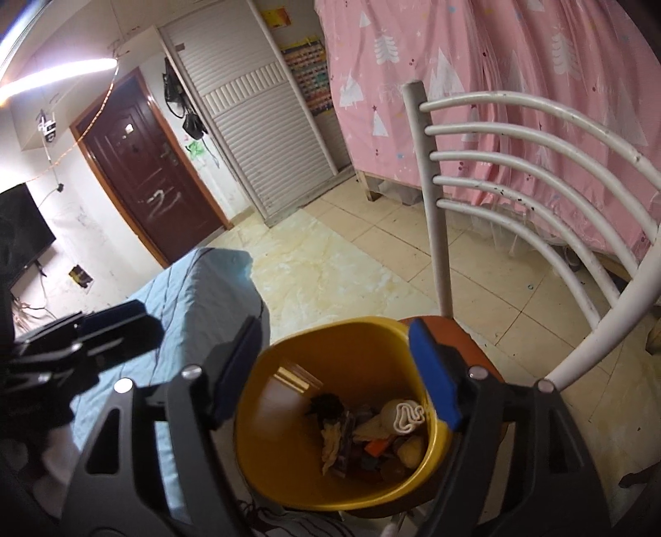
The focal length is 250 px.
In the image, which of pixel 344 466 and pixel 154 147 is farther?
pixel 154 147

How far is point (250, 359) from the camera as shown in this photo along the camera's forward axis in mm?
91

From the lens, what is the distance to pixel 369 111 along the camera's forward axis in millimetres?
1203

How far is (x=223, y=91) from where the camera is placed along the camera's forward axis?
4.763 ft

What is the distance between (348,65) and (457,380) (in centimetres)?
154.7

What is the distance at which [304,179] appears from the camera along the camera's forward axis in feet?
6.853

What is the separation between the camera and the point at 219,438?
195 millimetres

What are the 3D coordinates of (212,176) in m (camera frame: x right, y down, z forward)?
(-1.224, -0.838, 2.240)

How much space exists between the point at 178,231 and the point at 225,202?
0.602m

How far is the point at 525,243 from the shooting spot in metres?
0.782

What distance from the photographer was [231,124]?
1.607m

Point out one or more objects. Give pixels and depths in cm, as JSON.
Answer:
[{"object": "brown door", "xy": [153, 174], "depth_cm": 194.7}, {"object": "light blue sheet", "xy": [198, 289], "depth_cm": 28.8}, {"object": "louvred wardrobe", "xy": [256, 124], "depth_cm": 169.9}, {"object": "yellow trash bin", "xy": [289, 455], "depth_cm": 28.0}]

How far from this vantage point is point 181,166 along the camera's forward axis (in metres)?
2.062

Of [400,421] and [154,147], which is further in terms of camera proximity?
[154,147]

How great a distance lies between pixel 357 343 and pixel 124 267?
9.050 feet

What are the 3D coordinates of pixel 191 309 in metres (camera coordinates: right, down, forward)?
(-0.162, 0.055, 0.253)

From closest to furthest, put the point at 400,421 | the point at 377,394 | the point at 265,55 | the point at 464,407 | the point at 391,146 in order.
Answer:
the point at 464,407
the point at 400,421
the point at 377,394
the point at 391,146
the point at 265,55

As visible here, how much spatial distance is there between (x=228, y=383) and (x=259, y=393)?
0.863ft
